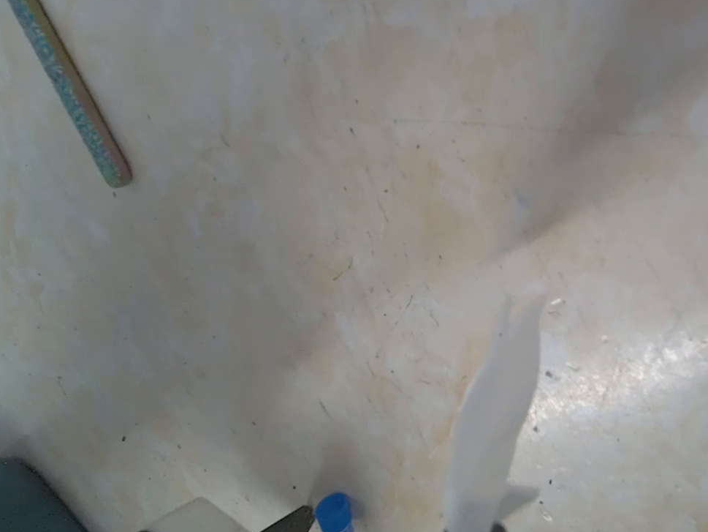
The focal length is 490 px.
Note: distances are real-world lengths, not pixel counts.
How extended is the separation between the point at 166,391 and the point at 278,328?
112 mm

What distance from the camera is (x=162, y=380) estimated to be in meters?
0.308

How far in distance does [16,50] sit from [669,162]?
0.267 m

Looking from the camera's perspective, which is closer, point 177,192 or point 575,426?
point 575,426

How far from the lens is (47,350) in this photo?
1.219 feet

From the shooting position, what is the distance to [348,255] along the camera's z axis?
18.9 cm

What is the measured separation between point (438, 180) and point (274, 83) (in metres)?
0.065

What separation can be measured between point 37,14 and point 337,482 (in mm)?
225

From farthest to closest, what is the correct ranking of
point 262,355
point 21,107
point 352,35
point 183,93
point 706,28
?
point 21,107
point 262,355
point 183,93
point 352,35
point 706,28

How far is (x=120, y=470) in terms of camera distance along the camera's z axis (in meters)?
0.397

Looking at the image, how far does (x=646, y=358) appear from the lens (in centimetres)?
13.4

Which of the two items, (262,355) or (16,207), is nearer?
(262,355)

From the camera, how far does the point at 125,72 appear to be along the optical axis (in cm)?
21.7

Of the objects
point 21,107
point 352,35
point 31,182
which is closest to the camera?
point 352,35

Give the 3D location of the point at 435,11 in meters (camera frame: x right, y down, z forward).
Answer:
(0.023, -0.065, 0.132)

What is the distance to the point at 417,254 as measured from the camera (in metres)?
0.170

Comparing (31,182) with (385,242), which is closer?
(385,242)

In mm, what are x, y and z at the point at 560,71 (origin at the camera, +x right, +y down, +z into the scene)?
(53, -47, 118)

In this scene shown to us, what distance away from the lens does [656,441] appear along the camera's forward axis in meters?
0.143

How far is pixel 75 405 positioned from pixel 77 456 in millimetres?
63

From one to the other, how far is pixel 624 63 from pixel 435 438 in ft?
0.496

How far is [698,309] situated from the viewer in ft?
0.392

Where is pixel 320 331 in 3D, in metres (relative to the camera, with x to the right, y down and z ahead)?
(-0.011, 0.025, 0.215)
